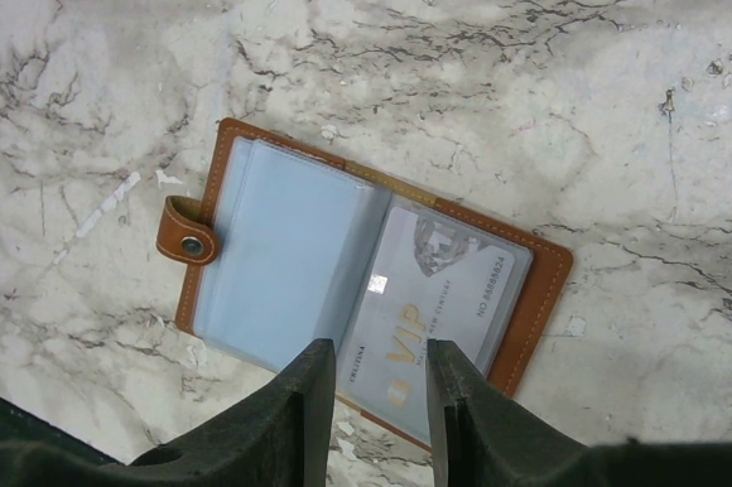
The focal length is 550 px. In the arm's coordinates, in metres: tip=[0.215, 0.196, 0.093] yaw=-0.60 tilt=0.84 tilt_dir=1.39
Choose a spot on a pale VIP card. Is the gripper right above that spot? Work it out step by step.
Pale VIP card: pixel (436, 297)
Where the gripper would land: (461, 307)
Offset right in the picture: about -0.011 m
Offset up in the picture: about 0.003 m
Picture right, in the arm's axes = (cos(yaw), sin(yaw)) = (cos(-0.60), sin(-0.60)) = (0.825, -0.565)
Picture up, in the arm's axes = (-sin(yaw), cos(yaw)) = (0.565, 0.825)
Move = offset right * picture right + offset up * picture up = -0.011 * (0.825, -0.565) + 0.003 * (0.565, 0.825) = (-0.007, 0.009) m
New position = tip + move = (0.215, 0.196) + (-0.007, 0.009) = (0.208, 0.205) m
Distance to move = sqrt((-0.007)^2 + 0.009^2) = 0.011 m
Lined up (within 0.02 m)? 0.011 < 0.02, so yes
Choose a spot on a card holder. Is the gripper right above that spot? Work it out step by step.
Card holder: pixel (285, 246)
Where the gripper would land: (461, 307)
Offset right in the picture: about -0.076 m
Offset up in the picture: about 0.023 m
Picture right, in the arm's axes = (cos(yaw), sin(yaw)) = (cos(-0.60), sin(-0.60)) = (0.825, -0.565)
Picture up, in the arm's axes = (-sin(yaw), cos(yaw)) = (0.565, 0.825)
Move = offset right * picture right + offset up * picture up = -0.076 * (0.825, -0.565) + 0.023 * (0.565, 0.825) = (-0.050, 0.062) m
New position = tip + move = (0.215, 0.196) + (-0.050, 0.062) = (0.165, 0.258) m
Distance to move = sqrt((-0.050)^2 + 0.062^2) = 0.080 m
Lined up (within 0.02 m)? 0.080 >= 0.02, so no
